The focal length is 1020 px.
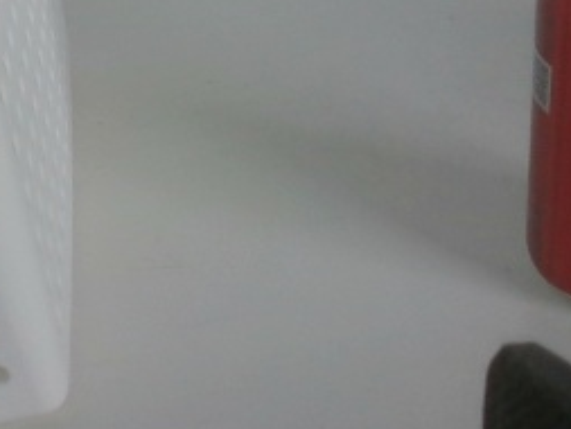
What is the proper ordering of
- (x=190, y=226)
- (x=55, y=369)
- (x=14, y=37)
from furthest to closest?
(x=190, y=226) > (x=55, y=369) > (x=14, y=37)

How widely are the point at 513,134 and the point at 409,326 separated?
4.28 inches

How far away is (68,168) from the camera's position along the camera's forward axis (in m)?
0.407

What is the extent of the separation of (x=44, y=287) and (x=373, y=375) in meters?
0.102

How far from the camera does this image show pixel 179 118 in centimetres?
44.3

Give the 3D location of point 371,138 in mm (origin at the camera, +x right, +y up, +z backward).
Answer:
(34, 30, -412)

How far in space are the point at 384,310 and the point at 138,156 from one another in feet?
0.456

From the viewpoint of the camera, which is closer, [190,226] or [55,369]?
[55,369]

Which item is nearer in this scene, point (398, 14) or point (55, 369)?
point (55, 369)

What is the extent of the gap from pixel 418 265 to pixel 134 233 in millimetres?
106

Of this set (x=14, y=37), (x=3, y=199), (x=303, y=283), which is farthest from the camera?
(x=303, y=283)

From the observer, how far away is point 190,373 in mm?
324

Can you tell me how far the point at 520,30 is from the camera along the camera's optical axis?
46.2 centimetres

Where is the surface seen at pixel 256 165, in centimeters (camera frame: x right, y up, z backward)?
(-1.2, 1.9, -40.7)

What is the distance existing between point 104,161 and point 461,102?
0.484 feet

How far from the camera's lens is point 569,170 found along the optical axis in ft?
0.983

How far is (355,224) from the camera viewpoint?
372 mm

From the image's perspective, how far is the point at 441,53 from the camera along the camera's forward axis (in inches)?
17.91

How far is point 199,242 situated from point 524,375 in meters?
0.268

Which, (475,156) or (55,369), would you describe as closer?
(55,369)

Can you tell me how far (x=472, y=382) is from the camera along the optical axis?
309mm

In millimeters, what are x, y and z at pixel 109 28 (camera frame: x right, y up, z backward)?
(-91, 97, -520)

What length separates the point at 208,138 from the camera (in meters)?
0.427
